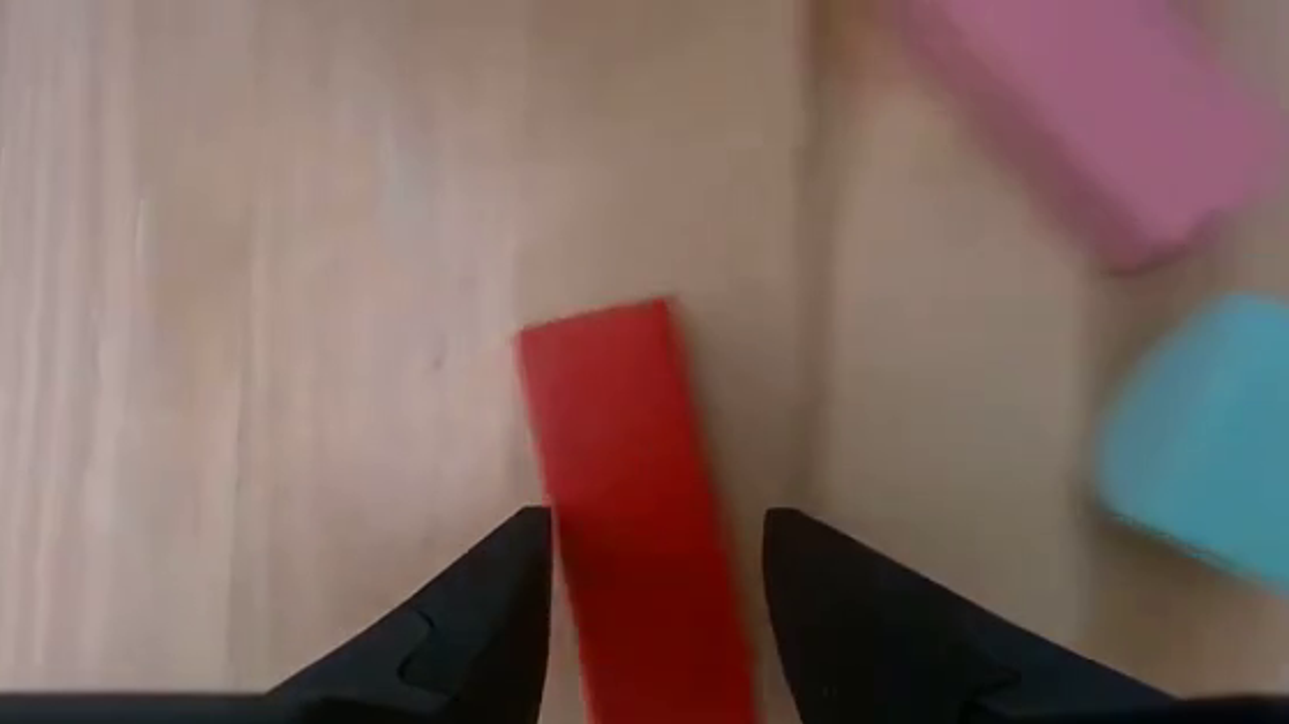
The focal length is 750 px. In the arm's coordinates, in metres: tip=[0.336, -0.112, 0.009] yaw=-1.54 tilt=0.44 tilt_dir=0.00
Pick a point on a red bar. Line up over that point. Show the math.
Red bar: at (642, 549)
Going straight down, the gripper lands at: (653, 553)
Offset right in the image ≈ -0.002 m
Offset up in the image ≈ 0.000 m
Image right, in the arm's axes = (cos(yaw), sin(yaw)) = (cos(-1.54), sin(-1.54)) = (0.031, -1.000)
Image up, in the arm's axes = (-sin(yaw), cos(yaw)) = (1.000, 0.031)
Move = offset right × image right + offset up × image up = -0.002 × (0.031, -1.000) + 0.000 × (1.000, 0.031) = (0.000, 0.002) m
New position = tip + move = (0.336, -0.112) + (0.000, 0.002) = (0.336, -0.110) m
Distance to move = √(0.000² + 0.002²) = 0.002 m
Already lined up (within 0.02 m)? 0.002 < 0.02, so yes
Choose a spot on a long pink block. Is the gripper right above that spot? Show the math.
Long pink block: at (1098, 93)
Going straight down, the gripper lands at: (653, 553)
Offset right in the image ≈ 0.067 m
Offset up in the image ≈ 0.068 m
Image right, in the arm's axes = (cos(yaw), sin(yaw)) = (cos(-1.54), sin(-1.54)) = (0.031, -1.000)
Image up, in the arm's axes = (-sin(yaw), cos(yaw)) = (1.000, 0.031)
Move = offset right × image right + offset up × image up = 0.067 × (0.031, -1.000) + 0.068 × (1.000, 0.031) = (0.070, -0.065) m
New position = tip + move = (0.336, -0.112) + (0.070, -0.065) = (0.406, -0.177) m
Distance to move = √(0.070² + (-0.065)²) = 0.096 m
Lined up (within 0.02 m)? 0.096 ≥ 0.02, so no
